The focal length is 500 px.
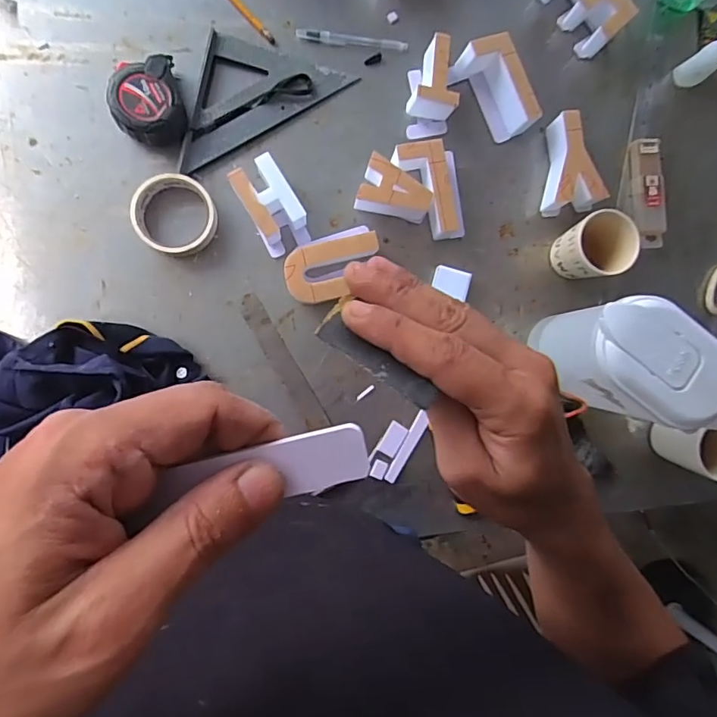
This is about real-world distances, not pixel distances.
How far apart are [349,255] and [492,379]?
39.2cm

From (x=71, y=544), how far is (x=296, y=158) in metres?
0.56

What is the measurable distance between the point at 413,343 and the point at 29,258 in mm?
561

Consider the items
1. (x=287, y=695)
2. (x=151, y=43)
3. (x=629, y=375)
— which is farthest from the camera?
(x=151, y=43)

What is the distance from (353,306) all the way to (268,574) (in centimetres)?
21.7

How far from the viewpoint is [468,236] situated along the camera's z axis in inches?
24.81

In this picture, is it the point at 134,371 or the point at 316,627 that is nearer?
the point at 316,627

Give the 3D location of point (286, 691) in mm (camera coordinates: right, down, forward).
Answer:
(-35, 165, 253)

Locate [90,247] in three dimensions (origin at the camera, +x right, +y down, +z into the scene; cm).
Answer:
(-31.3, -13.1, 58.3)

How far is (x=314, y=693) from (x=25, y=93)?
68.2 cm

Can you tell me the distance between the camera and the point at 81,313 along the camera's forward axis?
0.58 meters

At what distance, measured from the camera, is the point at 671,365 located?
453 millimetres

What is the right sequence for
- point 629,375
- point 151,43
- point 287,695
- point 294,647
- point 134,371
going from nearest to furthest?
point 287,695 → point 294,647 → point 629,375 → point 134,371 → point 151,43

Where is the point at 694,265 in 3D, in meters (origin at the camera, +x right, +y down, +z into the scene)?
(0.469, -0.130, 0.674)

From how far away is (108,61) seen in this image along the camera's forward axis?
58.7 centimetres

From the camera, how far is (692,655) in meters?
0.31

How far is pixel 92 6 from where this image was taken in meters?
0.58

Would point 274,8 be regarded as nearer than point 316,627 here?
No

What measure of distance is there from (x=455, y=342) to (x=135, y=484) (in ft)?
0.41

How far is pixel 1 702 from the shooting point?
118 mm

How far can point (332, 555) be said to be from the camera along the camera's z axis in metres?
0.35

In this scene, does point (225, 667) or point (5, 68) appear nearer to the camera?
point (225, 667)

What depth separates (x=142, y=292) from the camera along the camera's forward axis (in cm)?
58.6
